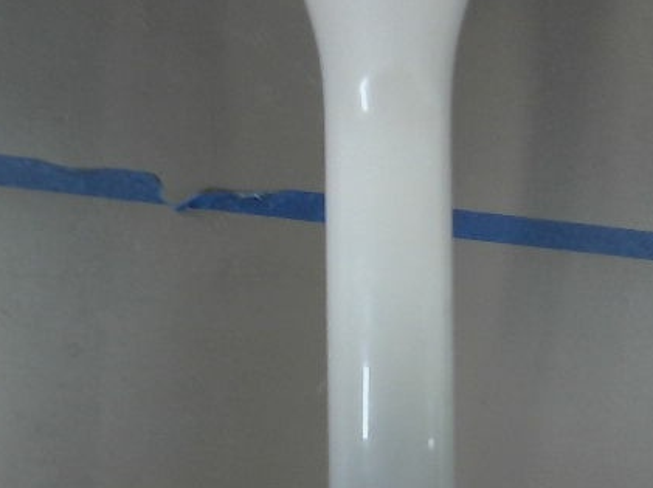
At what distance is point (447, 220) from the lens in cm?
14.1

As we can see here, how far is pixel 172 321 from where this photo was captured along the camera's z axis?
24.5 centimetres

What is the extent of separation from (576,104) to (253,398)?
0.485 ft

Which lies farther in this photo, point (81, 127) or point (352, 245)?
point (81, 127)

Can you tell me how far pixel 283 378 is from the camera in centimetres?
25.3

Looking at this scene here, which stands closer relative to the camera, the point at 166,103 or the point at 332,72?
the point at 332,72

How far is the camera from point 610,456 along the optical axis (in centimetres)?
26.8

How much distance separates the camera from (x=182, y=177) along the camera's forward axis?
9.25 inches

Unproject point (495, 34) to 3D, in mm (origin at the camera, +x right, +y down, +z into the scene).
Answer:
(53, -65, 230)

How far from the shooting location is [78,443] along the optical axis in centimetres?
25.3

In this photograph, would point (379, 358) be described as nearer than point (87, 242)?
Yes

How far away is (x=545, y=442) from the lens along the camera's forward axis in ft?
0.868

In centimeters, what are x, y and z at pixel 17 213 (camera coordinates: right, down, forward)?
(-10.0, -1.0, 23.4)

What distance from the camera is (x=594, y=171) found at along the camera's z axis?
243 millimetres

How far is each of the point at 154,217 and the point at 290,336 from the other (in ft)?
0.201

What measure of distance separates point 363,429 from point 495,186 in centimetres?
12.9

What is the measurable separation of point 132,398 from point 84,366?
0.066 ft

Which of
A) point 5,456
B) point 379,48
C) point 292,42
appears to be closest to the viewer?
point 379,48

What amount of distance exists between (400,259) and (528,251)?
0.409 feet

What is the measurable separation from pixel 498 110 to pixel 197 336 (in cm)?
12.6

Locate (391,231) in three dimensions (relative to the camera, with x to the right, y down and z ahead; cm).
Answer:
(1.2, -0.2, 13.5)

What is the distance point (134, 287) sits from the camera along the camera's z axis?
0.242m

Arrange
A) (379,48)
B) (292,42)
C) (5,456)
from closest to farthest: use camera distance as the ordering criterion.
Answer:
(379,48) < (292,42) < (5,456)
